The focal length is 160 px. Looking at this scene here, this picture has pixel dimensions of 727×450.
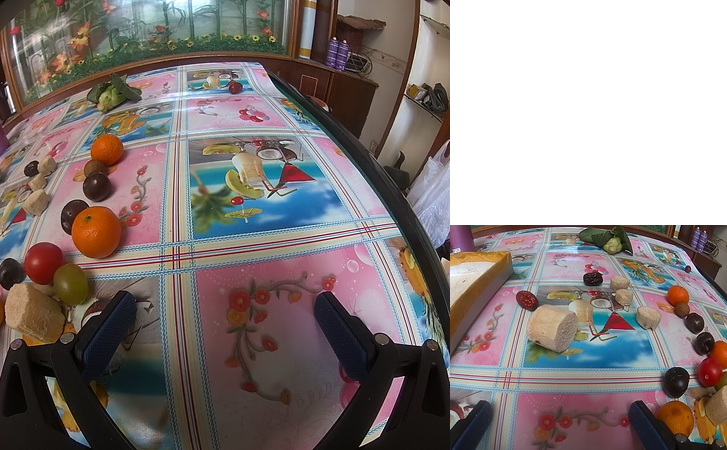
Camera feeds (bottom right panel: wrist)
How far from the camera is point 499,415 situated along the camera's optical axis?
0.310 ft

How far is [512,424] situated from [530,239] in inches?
17.64

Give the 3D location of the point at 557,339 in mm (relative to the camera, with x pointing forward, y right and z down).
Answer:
(125, -24, 2)

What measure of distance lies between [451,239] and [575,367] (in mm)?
443

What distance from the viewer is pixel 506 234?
1.288 feet

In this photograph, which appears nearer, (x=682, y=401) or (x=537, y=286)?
(x=682, y=401)

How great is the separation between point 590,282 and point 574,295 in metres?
0.030

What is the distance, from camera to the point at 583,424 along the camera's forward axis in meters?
0.102

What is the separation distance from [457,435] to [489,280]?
0.560ft

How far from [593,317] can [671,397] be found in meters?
0.112

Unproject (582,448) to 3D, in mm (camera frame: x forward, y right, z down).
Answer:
(90, -1, 72)

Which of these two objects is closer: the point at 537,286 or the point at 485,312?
the point at 485,312

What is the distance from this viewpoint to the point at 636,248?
405 millimetres

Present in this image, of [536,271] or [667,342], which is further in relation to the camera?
[536,271]

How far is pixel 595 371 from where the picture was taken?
0.433 feet

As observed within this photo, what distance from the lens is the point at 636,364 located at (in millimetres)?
143

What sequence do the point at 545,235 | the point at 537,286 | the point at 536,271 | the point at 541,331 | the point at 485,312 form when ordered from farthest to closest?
the point at 545,235 > the point at 536,271 > the point at 537,286 > the point at 485,312 > the point at 541,331

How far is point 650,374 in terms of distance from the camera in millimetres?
138

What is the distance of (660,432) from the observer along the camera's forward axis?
0.233 ft

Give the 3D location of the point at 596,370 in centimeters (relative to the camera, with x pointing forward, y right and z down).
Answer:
(13.3, 0.6, 2.7)

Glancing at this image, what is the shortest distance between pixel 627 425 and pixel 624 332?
0.094 meters

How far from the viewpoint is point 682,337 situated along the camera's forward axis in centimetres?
18.0

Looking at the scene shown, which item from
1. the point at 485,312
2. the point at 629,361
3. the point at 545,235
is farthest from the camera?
the point at 545,235
